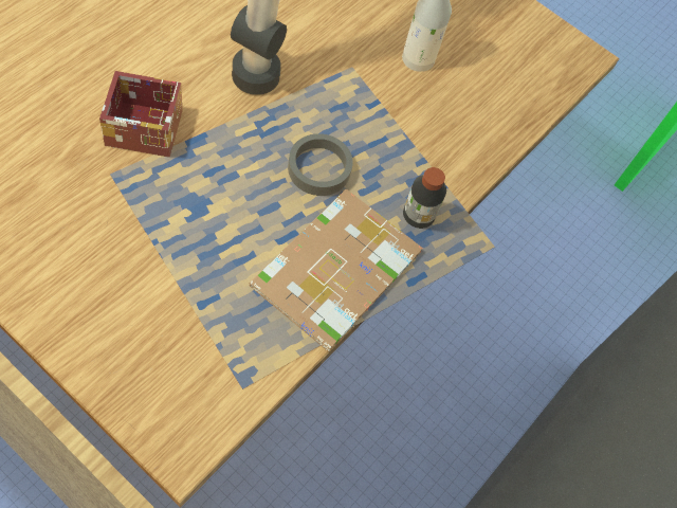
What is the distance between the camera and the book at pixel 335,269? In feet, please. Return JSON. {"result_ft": 4.0}
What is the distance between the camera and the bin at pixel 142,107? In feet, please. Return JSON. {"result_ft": 4.3}
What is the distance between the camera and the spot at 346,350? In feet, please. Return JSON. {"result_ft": 7.0}
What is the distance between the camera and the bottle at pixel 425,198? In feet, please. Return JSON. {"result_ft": 4.0}
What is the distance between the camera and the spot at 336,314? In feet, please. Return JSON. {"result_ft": 3.9}
